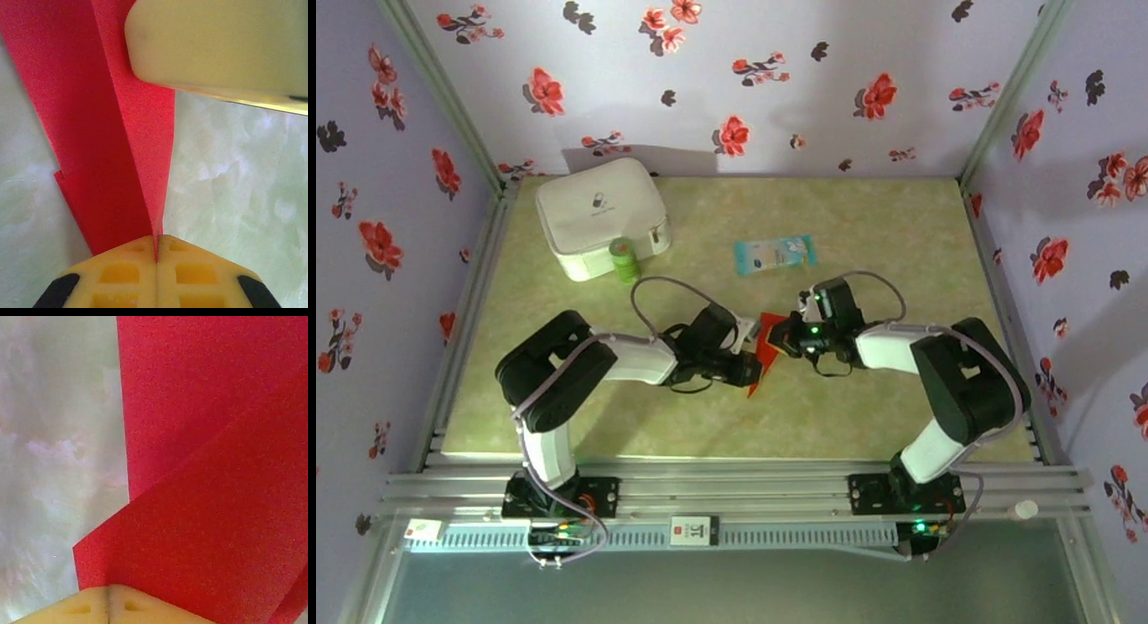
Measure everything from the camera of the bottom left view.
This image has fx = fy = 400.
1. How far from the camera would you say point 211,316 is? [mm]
87 mm
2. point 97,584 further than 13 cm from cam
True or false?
False
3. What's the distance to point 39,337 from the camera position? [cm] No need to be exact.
14 cm
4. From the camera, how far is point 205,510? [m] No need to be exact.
0.08 m
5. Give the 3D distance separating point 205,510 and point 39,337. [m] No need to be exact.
0.10 m
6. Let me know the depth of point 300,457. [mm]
71 mm
